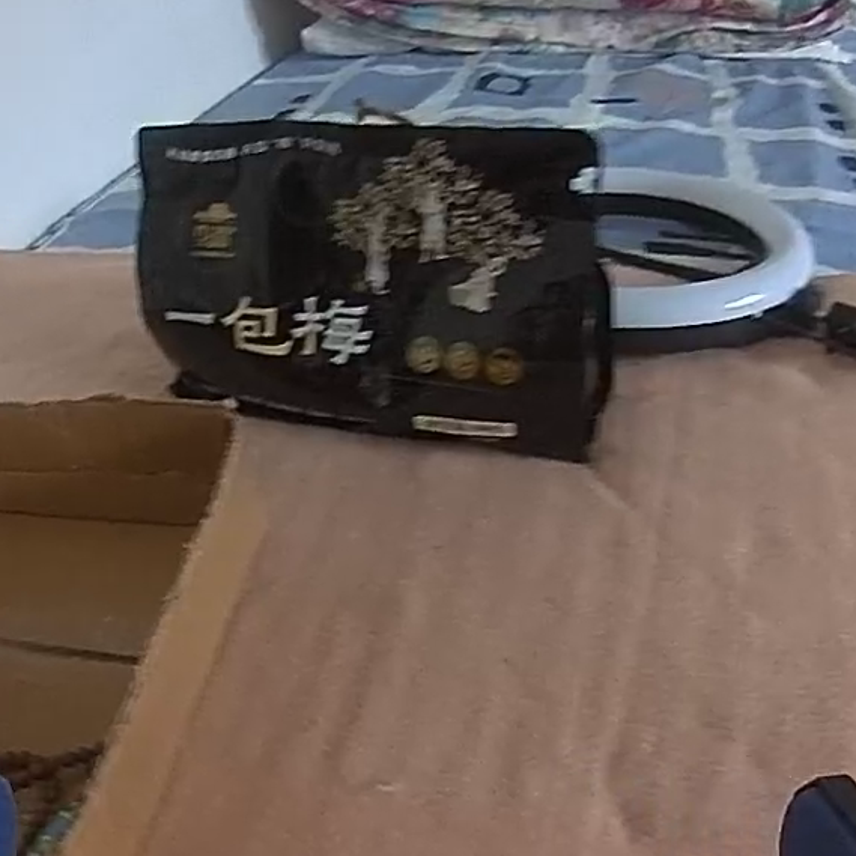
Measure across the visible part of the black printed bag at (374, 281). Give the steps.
Physical size: about 14.7 cm
Opposite edges: (370, 433), (380, 121)
Size in the image = sqrt((380 - 370)^2 + (433 - 121)^2) = 312 px
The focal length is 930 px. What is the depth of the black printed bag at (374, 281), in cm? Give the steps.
Distance from the camera = focal length * physical size / size in the image = 930 * 14.7 / 312 = 43.8 cm
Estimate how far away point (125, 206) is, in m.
0.757
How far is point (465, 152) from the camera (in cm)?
37.1
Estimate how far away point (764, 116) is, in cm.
80.4
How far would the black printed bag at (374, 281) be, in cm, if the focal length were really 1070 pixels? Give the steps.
Distance from the camera = focal length * physical size / size in the image = 1070 * 14.7 / 312 = 50.4 cm
